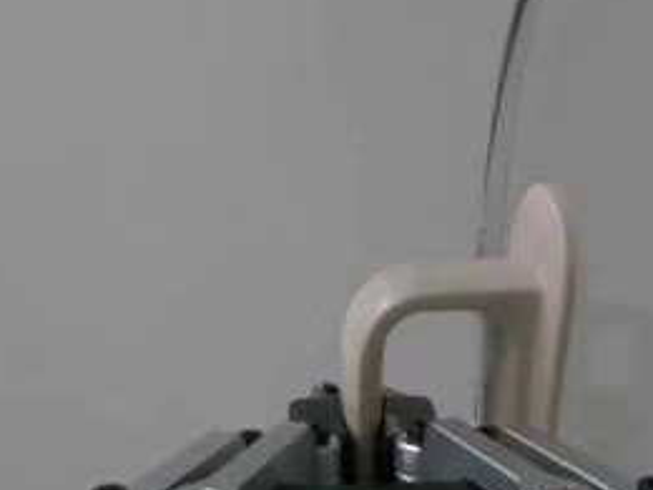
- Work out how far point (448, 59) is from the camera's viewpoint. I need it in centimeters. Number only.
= 55.1
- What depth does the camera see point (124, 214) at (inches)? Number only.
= 24.2
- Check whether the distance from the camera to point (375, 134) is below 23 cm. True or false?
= false
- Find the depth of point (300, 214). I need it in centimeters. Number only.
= 59.4
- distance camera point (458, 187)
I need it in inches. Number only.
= 22.5
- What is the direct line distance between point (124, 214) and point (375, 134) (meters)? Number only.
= 0.197
